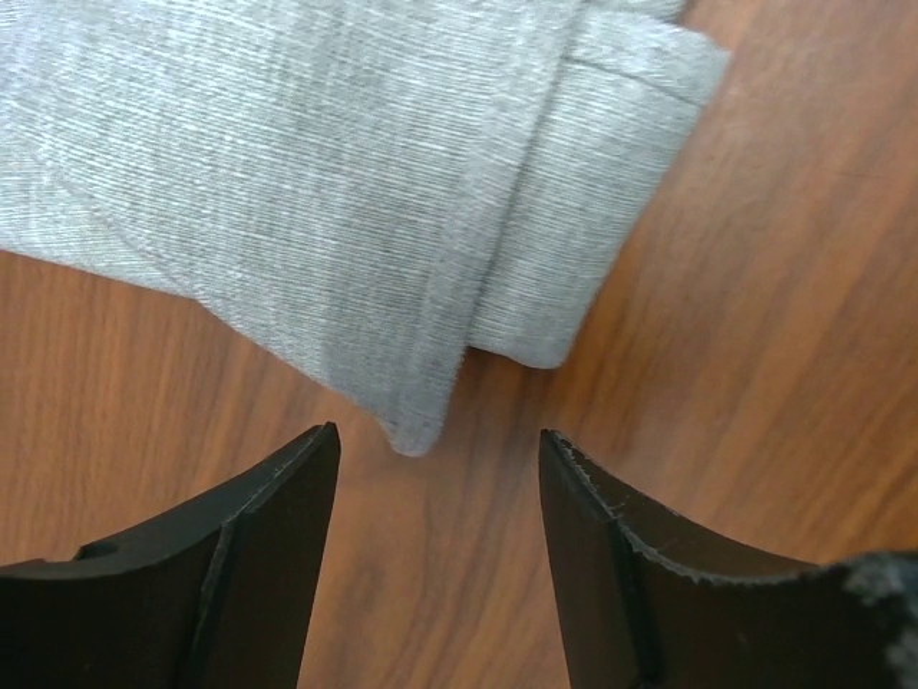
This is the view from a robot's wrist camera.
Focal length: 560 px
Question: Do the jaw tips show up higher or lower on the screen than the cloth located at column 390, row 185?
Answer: In the shot, the jaw tips appear lower than the cloth located at column 390, row 185.

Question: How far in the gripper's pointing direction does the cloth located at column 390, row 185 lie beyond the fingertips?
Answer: It's 1.7 cm.

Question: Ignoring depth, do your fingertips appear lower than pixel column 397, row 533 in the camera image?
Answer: No.

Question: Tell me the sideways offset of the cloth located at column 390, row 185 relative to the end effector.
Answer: 0.7 cm left or so.

